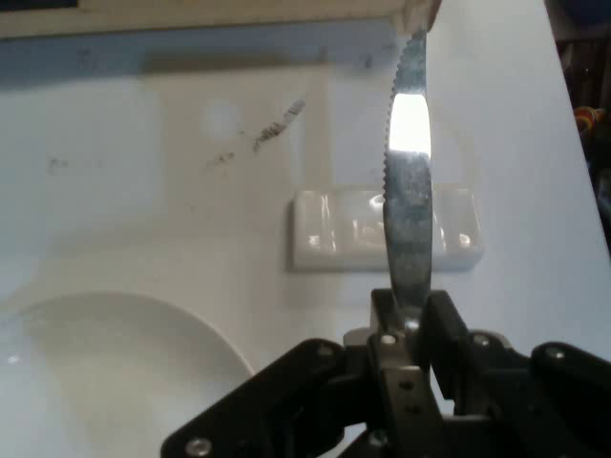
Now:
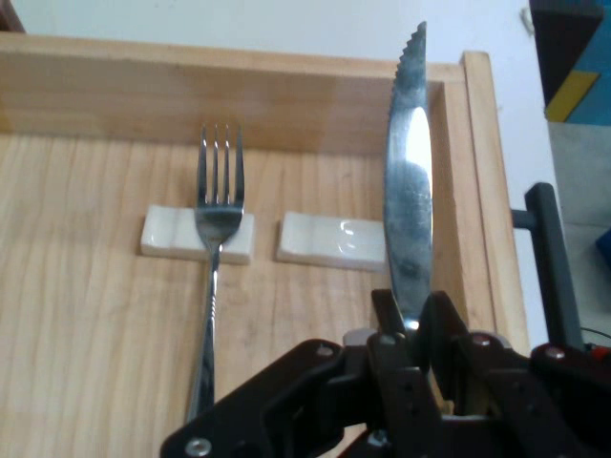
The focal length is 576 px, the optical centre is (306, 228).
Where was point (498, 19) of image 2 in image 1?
out of view
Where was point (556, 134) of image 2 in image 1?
out of view
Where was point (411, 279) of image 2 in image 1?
moved
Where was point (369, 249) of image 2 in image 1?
out of view
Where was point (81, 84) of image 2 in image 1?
out of view
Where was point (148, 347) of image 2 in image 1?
out of view
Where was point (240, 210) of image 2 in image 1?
out of view
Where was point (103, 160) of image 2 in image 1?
out of view
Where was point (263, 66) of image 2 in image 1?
out of view
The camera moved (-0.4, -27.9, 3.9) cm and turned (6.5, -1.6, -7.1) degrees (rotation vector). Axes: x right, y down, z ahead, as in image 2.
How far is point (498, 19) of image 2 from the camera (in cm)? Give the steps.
Same point in image 1: out of view, so can't triangulate
Depth ≈ 55.7 cm
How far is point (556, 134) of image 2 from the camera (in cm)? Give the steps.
Same point in image 1: out of view, so can't triangulate
Depth ≈ 121.1 cm
